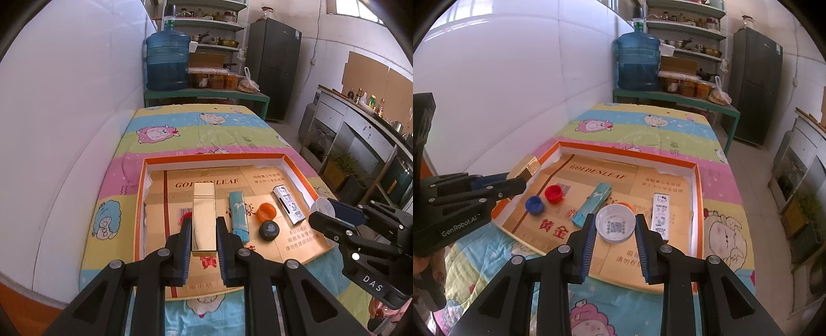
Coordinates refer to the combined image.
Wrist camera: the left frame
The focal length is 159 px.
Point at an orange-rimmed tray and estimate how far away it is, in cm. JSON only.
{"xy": [294, 170], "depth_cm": 29.6}
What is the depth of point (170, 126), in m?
0.455
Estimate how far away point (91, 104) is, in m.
0.225
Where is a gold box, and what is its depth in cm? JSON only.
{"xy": [204, 220], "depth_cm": 11.7}
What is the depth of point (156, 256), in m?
0.075
